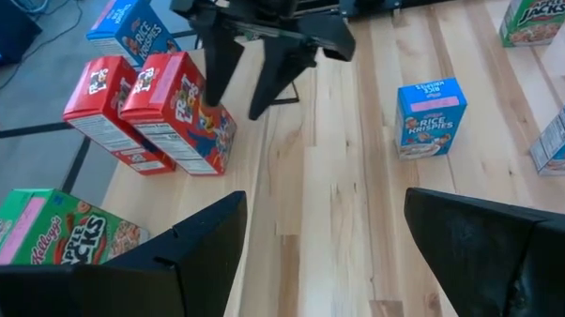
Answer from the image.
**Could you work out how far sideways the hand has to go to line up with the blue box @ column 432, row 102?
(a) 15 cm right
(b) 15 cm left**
a

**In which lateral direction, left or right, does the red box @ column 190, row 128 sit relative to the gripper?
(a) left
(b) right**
a

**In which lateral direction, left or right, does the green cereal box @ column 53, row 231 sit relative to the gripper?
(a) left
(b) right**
a

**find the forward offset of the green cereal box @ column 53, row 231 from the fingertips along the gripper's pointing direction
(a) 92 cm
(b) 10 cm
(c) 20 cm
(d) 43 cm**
b

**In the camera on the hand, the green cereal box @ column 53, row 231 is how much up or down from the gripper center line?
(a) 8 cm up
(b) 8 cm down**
b

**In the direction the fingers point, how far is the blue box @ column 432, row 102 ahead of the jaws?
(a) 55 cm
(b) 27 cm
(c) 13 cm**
b

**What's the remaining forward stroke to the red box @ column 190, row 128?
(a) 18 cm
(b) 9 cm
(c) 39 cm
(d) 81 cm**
a

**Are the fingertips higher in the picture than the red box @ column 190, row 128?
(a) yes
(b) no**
b

